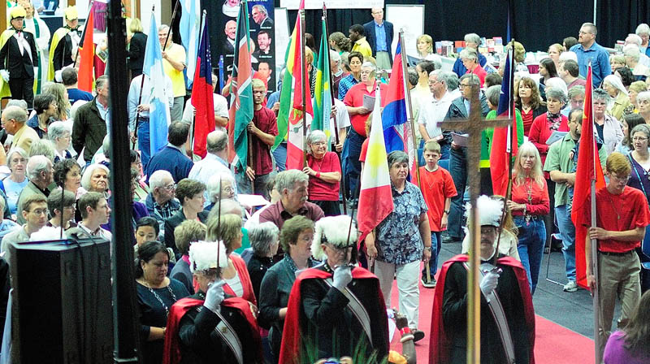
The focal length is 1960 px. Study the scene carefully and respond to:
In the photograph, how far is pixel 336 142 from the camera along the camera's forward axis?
2194cm

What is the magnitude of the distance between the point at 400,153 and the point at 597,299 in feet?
6.60

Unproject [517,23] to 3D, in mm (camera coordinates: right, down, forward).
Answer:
(4424, -3642, 45031)

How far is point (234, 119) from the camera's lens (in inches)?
759

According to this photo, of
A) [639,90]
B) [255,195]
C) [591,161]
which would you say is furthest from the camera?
[639,90]

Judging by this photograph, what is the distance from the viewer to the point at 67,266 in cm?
670

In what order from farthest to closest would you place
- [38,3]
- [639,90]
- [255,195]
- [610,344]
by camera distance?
[38,3] → [639,90] → [255,195] → [610,344]

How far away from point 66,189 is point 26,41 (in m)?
14.0

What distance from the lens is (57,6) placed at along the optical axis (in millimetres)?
35187

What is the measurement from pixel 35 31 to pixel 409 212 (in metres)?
17.5

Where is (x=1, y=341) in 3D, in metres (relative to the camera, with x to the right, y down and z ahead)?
(-1.85, 0.91, 11.23)

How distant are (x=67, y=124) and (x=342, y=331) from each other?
9190 mm

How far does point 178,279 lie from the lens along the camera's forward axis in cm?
1173

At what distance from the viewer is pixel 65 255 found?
263 inches

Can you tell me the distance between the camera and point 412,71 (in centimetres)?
2350

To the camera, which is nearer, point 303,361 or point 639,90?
point 303,361

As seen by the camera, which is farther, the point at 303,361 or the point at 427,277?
the point at 427,277

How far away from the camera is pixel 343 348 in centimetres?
1055

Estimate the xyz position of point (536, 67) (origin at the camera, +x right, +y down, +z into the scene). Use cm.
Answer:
(345, -188, 3203)

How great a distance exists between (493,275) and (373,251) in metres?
4.02

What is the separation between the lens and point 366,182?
14578 millimetres

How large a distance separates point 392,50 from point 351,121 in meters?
12.0

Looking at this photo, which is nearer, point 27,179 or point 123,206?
point 123,206
